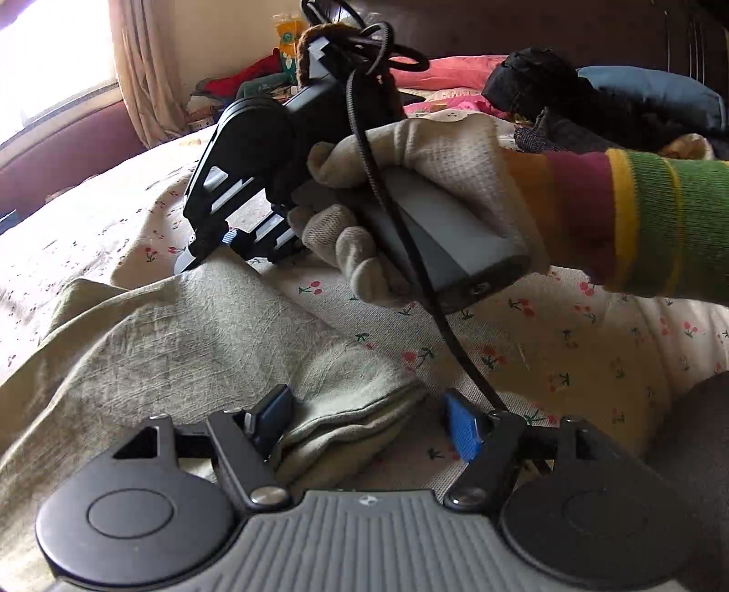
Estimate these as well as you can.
1. Which is at less depth: the spot at (424, 430) or the bed at (570, 346)?
The spot at (424, 430).
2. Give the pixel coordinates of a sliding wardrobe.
I can't tell, because I don't see any sliding wardrobe.
3. What's the depth of the spot at (105, 394) in this frame in centimetres?
About 12.9cm.
